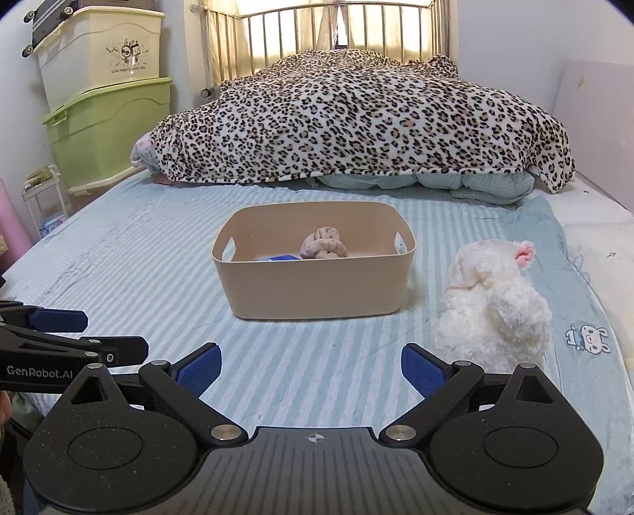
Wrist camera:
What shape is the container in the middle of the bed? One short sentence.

It is roughly rectangular with rounded corners.

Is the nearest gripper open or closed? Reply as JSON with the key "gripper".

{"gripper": "open"}

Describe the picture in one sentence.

A black gripper with blue pads faces a bed with a striped cover, on which sit a beige bin holding a few small items, a fluffy white plush toy and a leopard-print blanket.

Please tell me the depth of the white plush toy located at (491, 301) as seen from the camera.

About 0.294m.

